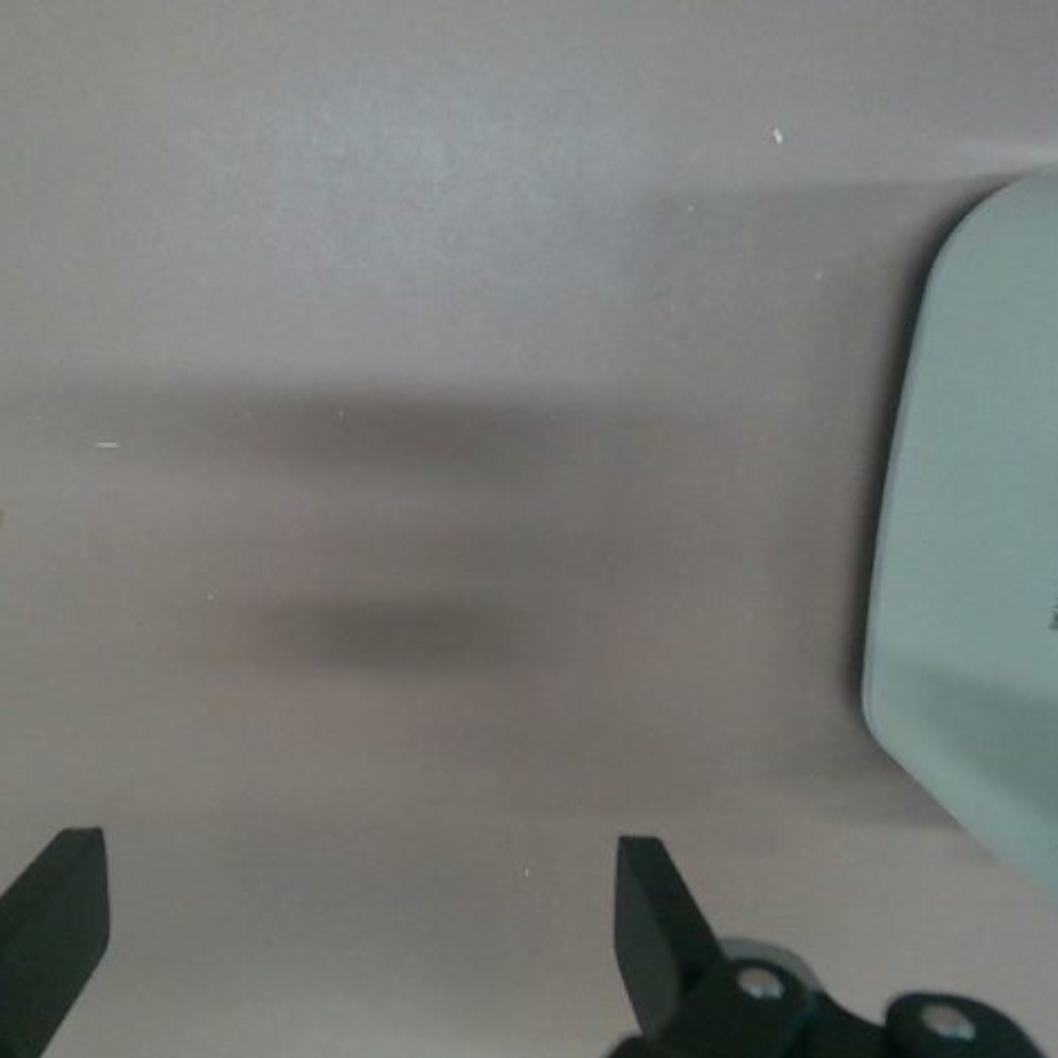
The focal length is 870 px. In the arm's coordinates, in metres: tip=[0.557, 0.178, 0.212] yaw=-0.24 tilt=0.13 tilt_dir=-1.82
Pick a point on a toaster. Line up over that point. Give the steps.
Toaster: pixel (1023, 649)
Spot straight below the gripper: (396, 555)
Error right in the picture ≈ 0.200 m
Error up in the picture ≈ -0.004 m
Picture right, in the arm's axes = (cos(yaw), sin(yaw)) = (cos(-0.24), sin(-0.24)) = (0.971, -0.238)
Picture up, in the arm's axes = (-sin(yaw), cos(yaw)) = (0.238, 0.971)
Move = error right × picture right + error up × picture up = 0.200 × (0.971, -0.238) + (-0.004) × (0.238, 0.971) = (0.193, -0.051) m
Target = tip + move = (0.557, 0.178) + (0.193, -0.051) = (0.750, 0.127) m
Length of the move = √(0.193² + (-0.051)²) = 0.200 m
Lined up before moving (within 0.02 m)? 0.200 ≥ 0.02, so no
